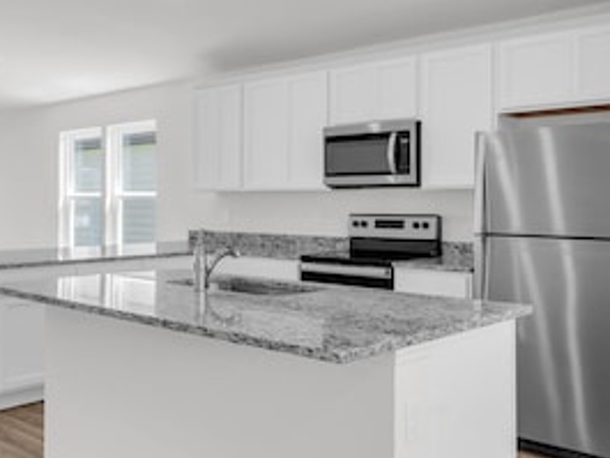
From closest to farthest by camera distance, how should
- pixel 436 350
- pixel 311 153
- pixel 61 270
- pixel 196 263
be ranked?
1. pixel 436 350
2. pixel 196 263
3. pixel 61 270
4. pixel 311 153

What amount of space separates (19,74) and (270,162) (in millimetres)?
2920

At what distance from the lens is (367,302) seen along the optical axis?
2507 mm

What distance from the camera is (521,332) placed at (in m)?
3.53

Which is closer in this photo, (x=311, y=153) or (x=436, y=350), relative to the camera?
(x=436, y=350)

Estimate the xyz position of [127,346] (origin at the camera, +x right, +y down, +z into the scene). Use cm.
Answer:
(-69, 45, 270)

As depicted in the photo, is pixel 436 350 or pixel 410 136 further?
pixel 410 136

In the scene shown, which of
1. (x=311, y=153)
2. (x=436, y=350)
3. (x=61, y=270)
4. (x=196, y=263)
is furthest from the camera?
(x=311, y=153)

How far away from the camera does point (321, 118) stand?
4.98 metres

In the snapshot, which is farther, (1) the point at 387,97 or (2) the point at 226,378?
(1) the point at 387,97

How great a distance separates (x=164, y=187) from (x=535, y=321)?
164 inches

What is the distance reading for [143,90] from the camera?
682 cm

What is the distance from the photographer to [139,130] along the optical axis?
702 centimetres

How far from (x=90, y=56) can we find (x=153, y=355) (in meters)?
3.93

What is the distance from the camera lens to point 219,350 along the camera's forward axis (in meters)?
2.34

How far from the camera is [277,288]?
3.01 meters

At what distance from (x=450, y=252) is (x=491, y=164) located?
130cm

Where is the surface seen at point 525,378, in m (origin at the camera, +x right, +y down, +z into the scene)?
(1.11, 0.74, 3.51)

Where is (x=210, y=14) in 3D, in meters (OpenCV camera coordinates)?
(-0.65, -1.47, 4.64)

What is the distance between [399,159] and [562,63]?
1.15 metres

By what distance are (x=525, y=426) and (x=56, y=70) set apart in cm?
503

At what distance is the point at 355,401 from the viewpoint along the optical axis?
6.44 feet

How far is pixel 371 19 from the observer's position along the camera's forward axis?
179 inches
